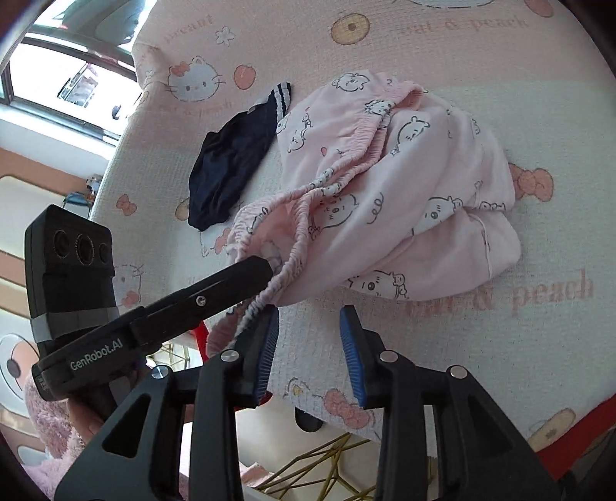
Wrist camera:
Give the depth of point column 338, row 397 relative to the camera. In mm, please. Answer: 175 mm
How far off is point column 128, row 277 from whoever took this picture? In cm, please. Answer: 37.1 cm
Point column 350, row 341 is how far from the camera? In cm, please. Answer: 8.7 cm
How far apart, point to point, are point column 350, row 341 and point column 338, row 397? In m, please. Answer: 0.125 m
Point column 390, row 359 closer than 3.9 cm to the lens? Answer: no
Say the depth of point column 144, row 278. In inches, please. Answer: 15.4 in
